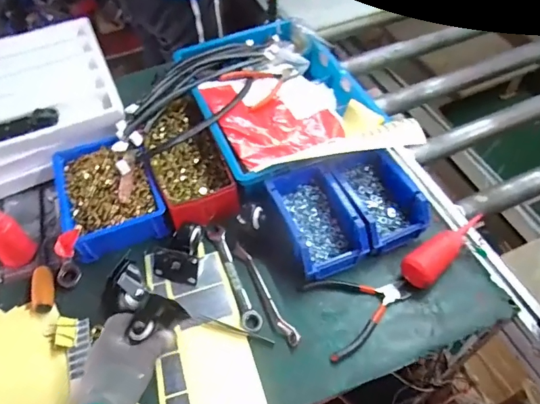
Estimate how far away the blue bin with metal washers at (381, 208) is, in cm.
68.6
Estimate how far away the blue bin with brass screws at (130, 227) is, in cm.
71.0
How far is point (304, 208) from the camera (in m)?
0.635
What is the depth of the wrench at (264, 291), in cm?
62.6
